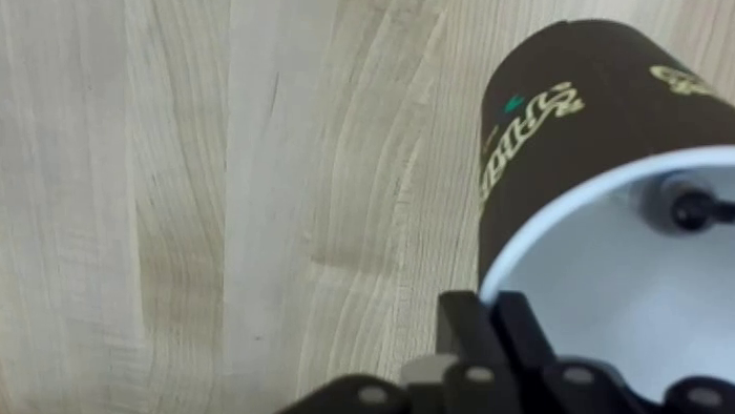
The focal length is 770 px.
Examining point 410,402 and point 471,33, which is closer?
point 410,402

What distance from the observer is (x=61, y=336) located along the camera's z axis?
0.416 metres

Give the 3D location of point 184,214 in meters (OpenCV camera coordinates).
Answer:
(-0.087, 0.004, 0.365)

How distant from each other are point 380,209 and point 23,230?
17.8cm

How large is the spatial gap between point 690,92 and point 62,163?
0.278 metres

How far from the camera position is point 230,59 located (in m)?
0.320

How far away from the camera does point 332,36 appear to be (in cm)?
31.2

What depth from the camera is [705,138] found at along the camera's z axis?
0.475ft

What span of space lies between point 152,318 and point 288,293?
7.7cm

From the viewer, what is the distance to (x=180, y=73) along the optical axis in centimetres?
32.5

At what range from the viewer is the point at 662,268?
0.216m

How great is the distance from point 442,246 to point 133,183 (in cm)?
14.7

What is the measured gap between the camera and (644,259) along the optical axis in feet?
0.723

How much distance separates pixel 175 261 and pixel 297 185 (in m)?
0.079

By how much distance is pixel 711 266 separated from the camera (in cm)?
20.4

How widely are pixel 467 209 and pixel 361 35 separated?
0.094 m

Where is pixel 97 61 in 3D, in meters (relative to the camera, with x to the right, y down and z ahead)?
(-0.113, -0.060, 0.324)

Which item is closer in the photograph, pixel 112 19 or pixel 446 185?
pixel 112 19

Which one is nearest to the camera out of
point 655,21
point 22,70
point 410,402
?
point 410,402

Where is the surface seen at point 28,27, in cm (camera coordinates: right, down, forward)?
(-13.9, -7.3, 31.8)

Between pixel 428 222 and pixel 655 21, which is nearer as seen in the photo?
pixel 655 21

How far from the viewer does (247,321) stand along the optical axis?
400mm

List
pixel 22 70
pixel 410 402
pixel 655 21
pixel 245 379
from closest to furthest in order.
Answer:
pixel 410 402 < pixel 655 21 < pixel 22 70 < pixel 245 379
